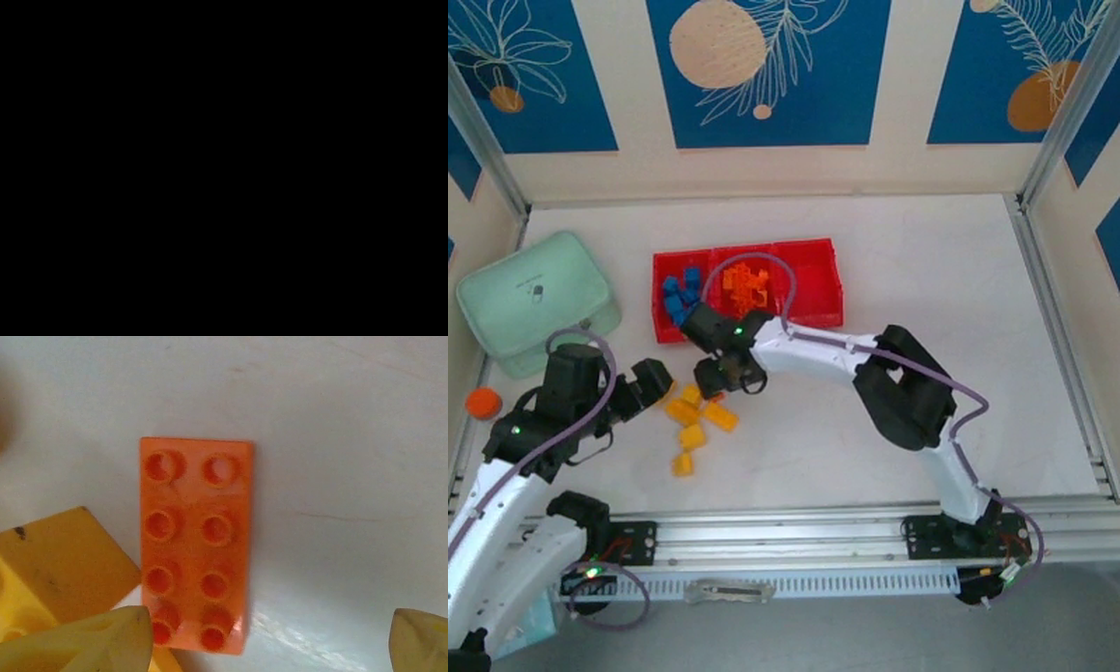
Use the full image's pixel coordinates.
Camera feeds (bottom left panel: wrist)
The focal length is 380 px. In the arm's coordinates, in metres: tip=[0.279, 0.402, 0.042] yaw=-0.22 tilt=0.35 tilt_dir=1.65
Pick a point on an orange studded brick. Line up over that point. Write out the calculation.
Orange studded brick: at (196, 544)
Going straight down, the gripper lands at: (280, 589)
Offset right in the image ≈ -0.023 m
Offset up in the image ≈ 0.016 m
Image right, in the arm's axes = (cos(yaw), sin(yaw)) = (cos(-0.22), sin(-0.22)) = (0.976, -0.218)
Image up, in the arm's axes = (-sin(yaw), cos(yaw)) = (0.218, 0.976)
Move = offset right × image right + offset up × image up = -0.023 × (0.976, -0.218) + 0.016 × (0.218, 0.976) = (-0.019, 0.021) m
Goal = tip + move = (0.279, 0.402) + (-0.019, 0.021) = (0.260, 0.423) m
Length of the move = √((-0.019)² + 0.021²) = 0.028 m
Lined up already (within 0.02 m)? 0.028 ≥ 0.02, so no
